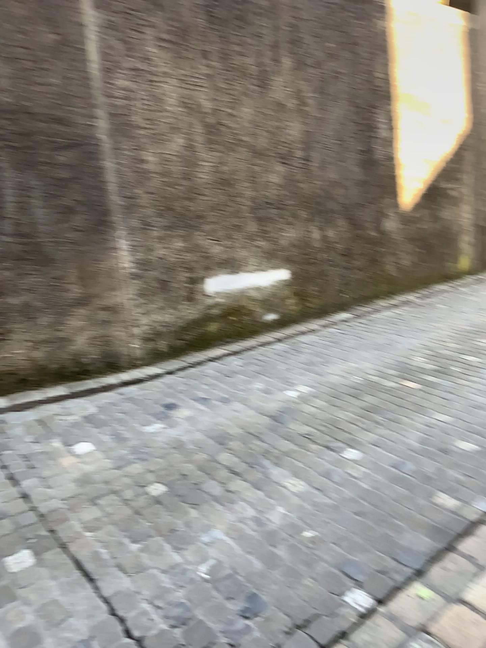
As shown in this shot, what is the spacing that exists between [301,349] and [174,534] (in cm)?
234

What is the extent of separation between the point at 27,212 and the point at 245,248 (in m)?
1.69

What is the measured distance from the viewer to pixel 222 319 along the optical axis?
13.5ft

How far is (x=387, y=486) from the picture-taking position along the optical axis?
2.38m

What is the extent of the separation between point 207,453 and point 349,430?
783 millimetres

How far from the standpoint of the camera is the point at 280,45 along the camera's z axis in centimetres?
425

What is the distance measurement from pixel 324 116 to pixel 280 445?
10.5 ft

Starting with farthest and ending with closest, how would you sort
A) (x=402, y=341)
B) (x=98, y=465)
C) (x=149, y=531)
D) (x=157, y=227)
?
(x=402, y=341) > (x=157, y=227) > (x=98, y=465) > (x=149, y=531)

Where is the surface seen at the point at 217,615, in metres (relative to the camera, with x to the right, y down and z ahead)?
(-0.08, 0.92, 1.69)

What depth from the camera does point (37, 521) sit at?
6.94 feet

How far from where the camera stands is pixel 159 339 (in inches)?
147

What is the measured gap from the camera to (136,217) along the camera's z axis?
3492 millimetres

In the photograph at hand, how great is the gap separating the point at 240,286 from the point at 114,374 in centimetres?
124

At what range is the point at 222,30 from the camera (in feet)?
12.5

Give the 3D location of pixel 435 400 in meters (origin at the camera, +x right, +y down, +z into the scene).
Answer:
(1.16, 0.47, 3.27)

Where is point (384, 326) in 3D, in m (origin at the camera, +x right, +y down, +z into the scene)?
(1.25, 0.04, 4.80)

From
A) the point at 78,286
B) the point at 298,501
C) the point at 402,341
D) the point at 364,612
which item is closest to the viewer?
the point at 364,612

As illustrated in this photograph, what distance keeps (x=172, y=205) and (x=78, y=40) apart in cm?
110

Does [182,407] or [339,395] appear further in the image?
[339,395]

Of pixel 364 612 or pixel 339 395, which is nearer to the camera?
pixel 364 612

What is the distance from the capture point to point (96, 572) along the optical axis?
1.86 m

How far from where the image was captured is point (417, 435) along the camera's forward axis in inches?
111

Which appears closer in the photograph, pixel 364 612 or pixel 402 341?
pixel 364 612
